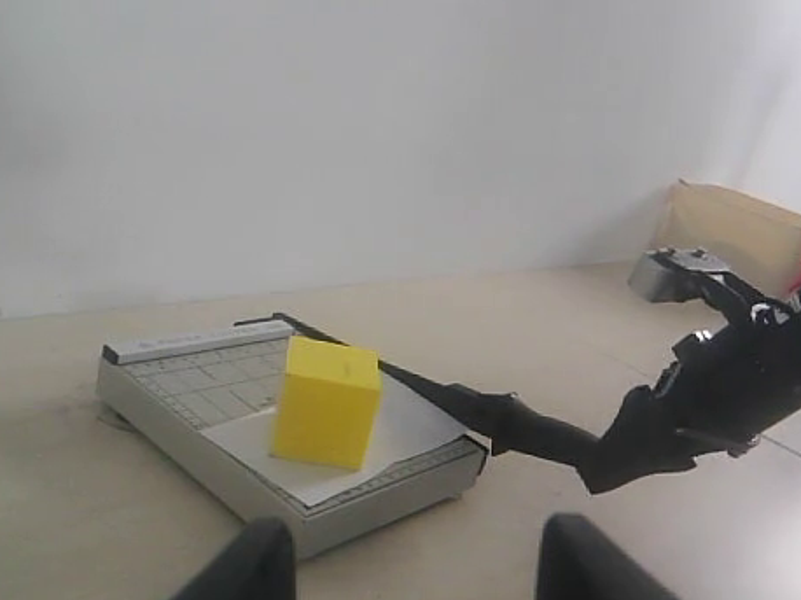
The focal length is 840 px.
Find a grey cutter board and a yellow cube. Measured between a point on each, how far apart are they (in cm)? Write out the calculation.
Grey cutter board: at (177, 385), depth ~ 58.8 cm
Yellow cube: at (329, 397), depth ~ 52.1 cm
Offset across the image ~ 11.3 cm
Depth offset = 58.8 - 52.1 = 6.7 cm
Distance = sqrt(offset across the image**2 + depth offset**2) = sqrt(11.3**2 + 6.7**2) = 13.1 cm
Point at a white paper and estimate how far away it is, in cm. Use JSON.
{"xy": [411, 427], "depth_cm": 61.7}
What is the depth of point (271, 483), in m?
0.51
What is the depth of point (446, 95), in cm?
92.9
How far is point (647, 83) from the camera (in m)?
1.21
